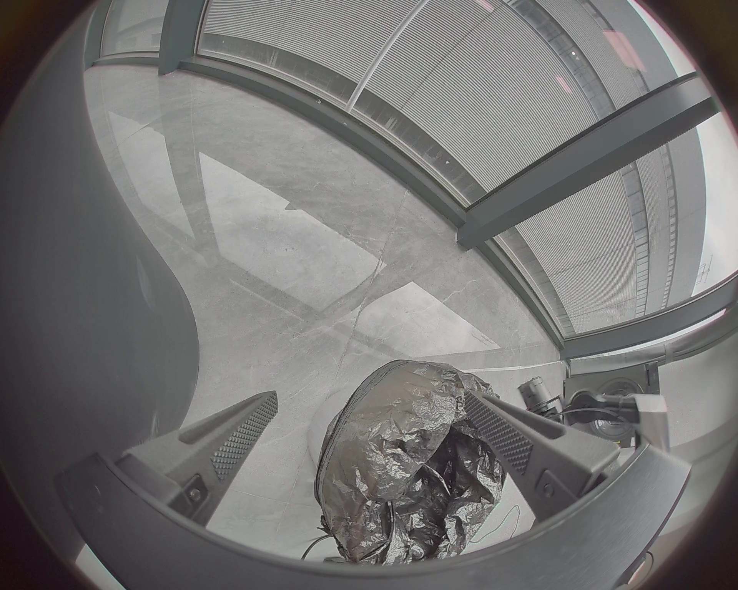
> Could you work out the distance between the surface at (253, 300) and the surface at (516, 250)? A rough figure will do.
104 centimetres
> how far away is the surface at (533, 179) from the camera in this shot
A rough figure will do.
47 centimetres
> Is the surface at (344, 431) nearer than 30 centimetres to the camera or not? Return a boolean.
true
